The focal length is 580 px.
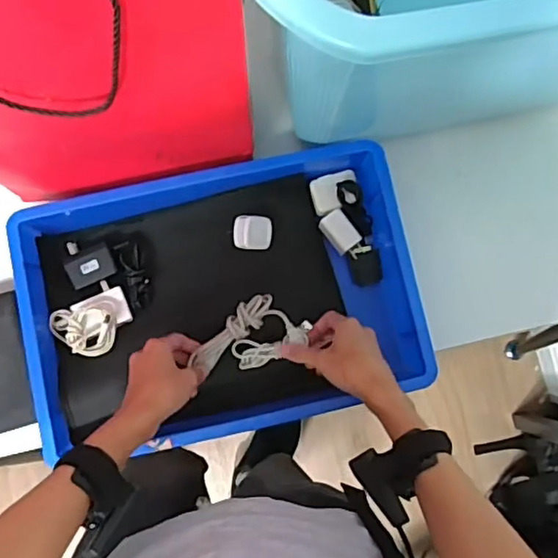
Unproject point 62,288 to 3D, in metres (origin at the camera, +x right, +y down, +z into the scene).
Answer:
(-0.257, 0.012, 0.690)

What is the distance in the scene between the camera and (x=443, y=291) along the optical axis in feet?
2.592

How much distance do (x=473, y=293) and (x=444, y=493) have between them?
1.164ft

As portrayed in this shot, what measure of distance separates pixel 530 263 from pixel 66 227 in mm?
579

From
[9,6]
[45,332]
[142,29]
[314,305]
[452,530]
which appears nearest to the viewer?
[9,6]

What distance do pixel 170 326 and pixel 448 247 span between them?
383 millimetres

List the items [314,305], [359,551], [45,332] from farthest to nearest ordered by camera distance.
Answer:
1. [314,305]
2. [45,332]
3. [359,551]

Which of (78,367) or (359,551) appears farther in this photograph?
(78,367)

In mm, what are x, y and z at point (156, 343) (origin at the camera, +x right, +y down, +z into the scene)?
(-127, 68, 603)

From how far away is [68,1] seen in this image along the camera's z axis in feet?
1.213

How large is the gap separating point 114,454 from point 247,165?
1.158ft

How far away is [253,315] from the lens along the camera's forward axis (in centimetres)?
67.2

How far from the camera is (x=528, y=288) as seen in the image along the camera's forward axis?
745 mm

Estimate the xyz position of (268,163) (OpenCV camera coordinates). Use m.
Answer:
(-0.013, -0.138, 0.693)

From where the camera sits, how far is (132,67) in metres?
0.468

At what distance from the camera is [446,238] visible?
2.572ft

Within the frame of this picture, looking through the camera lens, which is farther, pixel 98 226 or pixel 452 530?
pixel 98 226

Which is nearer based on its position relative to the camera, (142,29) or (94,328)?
(142,29)

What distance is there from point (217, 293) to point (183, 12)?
0.377 m

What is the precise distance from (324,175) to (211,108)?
7.70 inches

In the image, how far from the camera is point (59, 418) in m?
0.636

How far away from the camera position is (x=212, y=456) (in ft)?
4.660

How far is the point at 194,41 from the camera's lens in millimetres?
451
